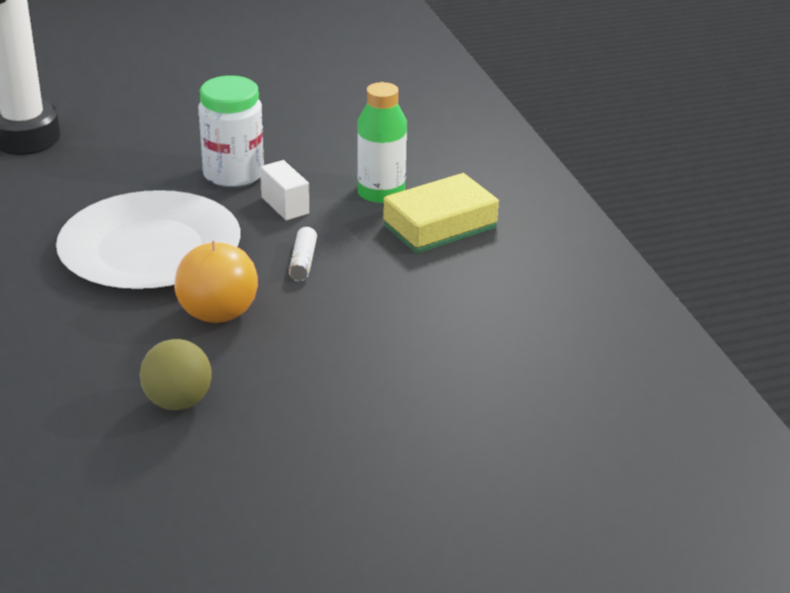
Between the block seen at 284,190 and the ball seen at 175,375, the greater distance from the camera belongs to the block.
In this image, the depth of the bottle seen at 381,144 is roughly 1.3 m.
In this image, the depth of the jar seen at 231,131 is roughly 1.3 m.
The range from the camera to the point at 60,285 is 1.2 m.
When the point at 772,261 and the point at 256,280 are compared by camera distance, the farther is the point at 772,261.
